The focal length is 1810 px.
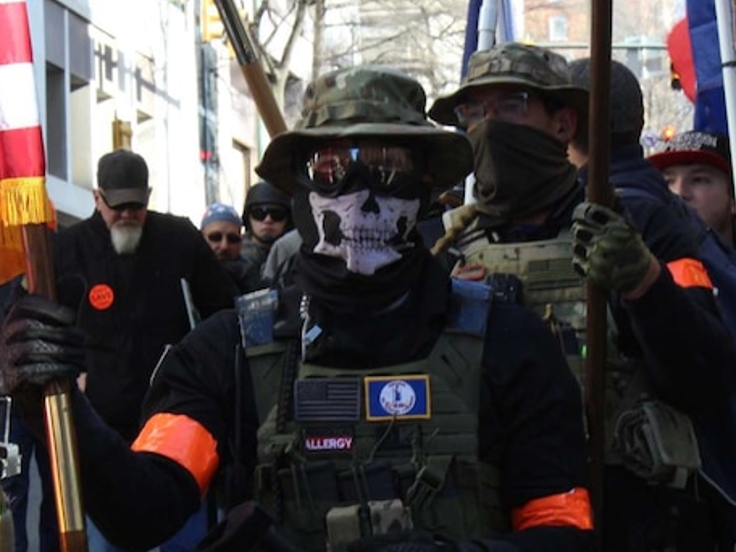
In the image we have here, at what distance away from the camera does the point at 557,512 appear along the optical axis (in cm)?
313

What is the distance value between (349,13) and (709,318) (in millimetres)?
35131

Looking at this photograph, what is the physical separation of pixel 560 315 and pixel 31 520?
879 cm

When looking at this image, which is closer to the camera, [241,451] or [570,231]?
[241,451]

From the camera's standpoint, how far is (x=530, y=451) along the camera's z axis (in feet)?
10.4

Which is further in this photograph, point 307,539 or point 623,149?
point 623,149

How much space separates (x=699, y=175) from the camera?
5.62 metres

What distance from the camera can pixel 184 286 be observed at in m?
7.55

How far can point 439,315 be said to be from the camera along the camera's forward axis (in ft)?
10.6

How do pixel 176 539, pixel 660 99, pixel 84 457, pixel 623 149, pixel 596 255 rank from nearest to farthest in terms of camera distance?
pixel 84 457, pixel 596 255, pixel 623 149, pixel 176 539, pixel 660 99

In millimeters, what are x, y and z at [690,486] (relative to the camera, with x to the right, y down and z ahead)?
(766, 501, 4305)

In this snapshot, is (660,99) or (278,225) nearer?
(278,225)

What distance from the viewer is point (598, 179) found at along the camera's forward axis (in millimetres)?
3981

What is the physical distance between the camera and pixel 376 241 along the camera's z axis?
330 cm

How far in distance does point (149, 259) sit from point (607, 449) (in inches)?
148

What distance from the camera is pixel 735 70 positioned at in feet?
20.4

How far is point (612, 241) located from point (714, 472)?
0.77 m

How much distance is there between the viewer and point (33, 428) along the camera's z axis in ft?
11.1

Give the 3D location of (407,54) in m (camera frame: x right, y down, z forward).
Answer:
(0.81, -4.57, 37.58)

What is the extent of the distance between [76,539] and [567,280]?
1.46 metres

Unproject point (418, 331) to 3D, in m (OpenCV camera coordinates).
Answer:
(0.09, 0.10, 3.23)

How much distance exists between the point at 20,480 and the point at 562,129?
561 cm

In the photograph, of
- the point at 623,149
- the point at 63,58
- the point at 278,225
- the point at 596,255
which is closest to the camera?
the point at 596,255
